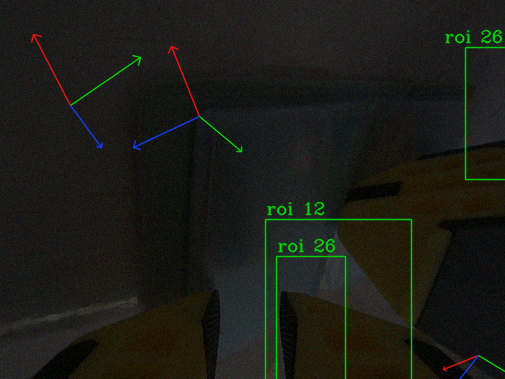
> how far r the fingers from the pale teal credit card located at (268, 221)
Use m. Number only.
0.027
